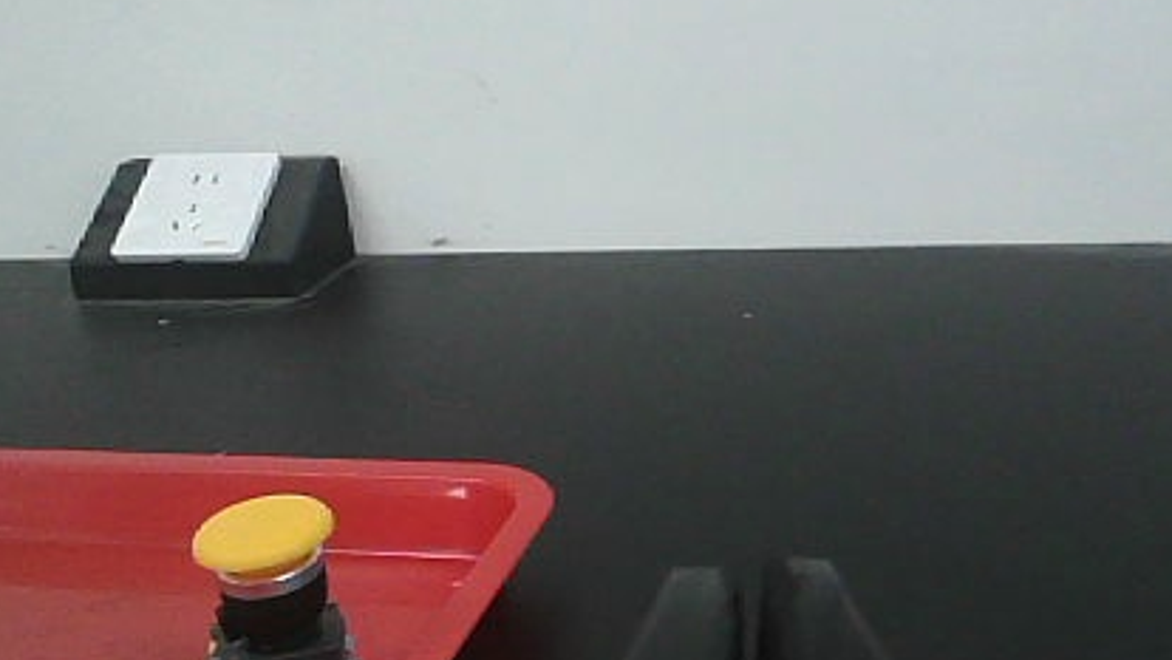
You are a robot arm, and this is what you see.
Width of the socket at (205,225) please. 0.089 m
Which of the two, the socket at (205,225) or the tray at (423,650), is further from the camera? the socket
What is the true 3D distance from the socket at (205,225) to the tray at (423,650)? 0.532 m
